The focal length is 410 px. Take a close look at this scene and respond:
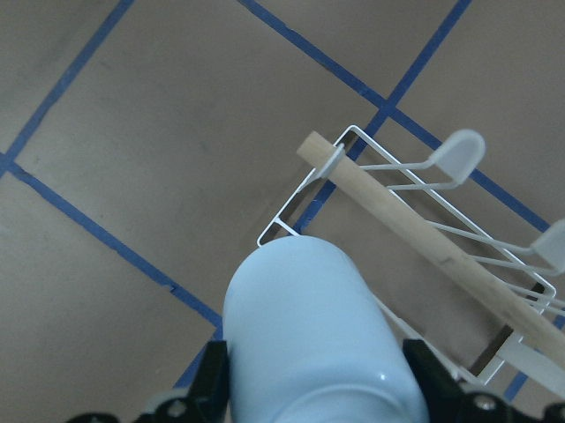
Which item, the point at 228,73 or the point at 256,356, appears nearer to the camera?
the point at 256,356

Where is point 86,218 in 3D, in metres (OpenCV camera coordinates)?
(-0.170, 0.006, 0.353)

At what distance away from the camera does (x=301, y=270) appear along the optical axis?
0.16 m

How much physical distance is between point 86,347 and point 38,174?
0.15 metres

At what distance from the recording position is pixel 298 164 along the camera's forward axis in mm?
357

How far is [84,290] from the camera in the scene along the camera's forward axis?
0.35 meters

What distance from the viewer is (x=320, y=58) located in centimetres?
35.9

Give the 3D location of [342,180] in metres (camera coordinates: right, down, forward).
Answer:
(0.027, -0.014, 0.186)

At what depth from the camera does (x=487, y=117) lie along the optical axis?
360 millimetres

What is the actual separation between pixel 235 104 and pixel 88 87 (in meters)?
0.13

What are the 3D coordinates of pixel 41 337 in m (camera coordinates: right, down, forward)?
(-0.209, 0.109, 0.351)

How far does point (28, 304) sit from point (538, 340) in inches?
14.75

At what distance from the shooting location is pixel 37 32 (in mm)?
355

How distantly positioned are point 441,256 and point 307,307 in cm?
7.9

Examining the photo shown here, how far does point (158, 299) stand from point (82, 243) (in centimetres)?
8.1

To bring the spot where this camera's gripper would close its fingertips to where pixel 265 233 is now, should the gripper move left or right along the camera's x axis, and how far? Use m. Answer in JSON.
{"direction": "left", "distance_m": 0.028}

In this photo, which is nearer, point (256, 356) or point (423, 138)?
point (256, 356)

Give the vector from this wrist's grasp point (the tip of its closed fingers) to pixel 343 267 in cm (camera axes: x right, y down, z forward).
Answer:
(1.3, -3.4, 1.2)

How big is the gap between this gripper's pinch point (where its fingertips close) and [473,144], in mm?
127

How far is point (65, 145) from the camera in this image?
0.35 meters

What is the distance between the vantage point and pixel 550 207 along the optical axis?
359 millimetres

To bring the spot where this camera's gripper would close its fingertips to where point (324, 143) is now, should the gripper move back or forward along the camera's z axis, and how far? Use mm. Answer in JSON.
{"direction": "forward", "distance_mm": 26}

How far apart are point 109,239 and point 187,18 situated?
0.670 feet

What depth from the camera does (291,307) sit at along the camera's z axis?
0.14 meters
